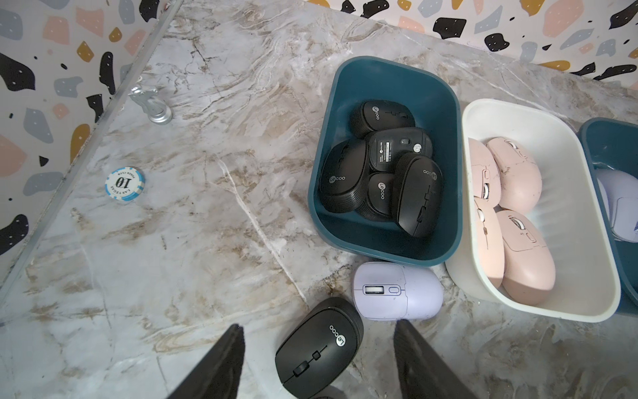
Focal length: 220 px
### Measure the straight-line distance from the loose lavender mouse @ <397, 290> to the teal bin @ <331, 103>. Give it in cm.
20.9 centimeters.

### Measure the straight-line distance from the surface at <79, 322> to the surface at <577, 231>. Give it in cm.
56.6 centimeters.

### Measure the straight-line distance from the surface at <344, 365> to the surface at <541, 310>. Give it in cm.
19.6 centimeters.

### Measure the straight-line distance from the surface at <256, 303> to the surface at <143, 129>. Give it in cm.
26.4 centimeters.

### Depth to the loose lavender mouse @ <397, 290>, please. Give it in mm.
234 millimeters.

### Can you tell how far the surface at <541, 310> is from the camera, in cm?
21.4 centimeters.

